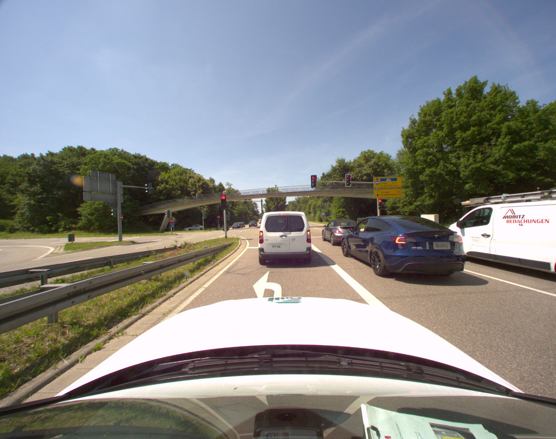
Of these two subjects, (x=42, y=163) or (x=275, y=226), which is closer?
(x=275, y=226)

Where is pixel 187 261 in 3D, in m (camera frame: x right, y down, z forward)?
(-2.77, 1.26, 6.11)

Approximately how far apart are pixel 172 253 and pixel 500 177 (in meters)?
23.6

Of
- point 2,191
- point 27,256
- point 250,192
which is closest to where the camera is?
point 27,256

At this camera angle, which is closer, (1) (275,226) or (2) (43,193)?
(1) (275,226)

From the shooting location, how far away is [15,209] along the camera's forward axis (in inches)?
2013

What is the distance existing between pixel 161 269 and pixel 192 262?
2.05m

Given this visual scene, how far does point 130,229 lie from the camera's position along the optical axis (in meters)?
44.2

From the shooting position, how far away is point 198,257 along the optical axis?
6871mm

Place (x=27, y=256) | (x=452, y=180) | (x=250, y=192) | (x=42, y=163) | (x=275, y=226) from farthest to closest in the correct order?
(x=42, y=163), (x=250, y=192), (x=452, y=180), (x=27, y=256), (x=275, y=226)

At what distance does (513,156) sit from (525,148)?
93 centimetres

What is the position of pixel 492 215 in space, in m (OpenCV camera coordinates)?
(6.15, -0.09, 6.09)

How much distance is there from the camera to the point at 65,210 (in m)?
46.4

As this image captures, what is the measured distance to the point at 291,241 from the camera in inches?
264

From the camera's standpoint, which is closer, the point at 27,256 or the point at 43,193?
the point at 27,256

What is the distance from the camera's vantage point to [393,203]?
30331mm

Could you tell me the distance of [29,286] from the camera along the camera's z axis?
525cm

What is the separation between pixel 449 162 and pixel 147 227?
57.2 metres

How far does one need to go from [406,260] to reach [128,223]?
179 feet

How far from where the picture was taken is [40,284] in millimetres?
5561

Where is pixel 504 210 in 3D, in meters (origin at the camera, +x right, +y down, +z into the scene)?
(6.19, -0.20, 5.79)

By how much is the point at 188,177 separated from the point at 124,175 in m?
15.3

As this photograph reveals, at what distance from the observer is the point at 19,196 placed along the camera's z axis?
49986 millimetres
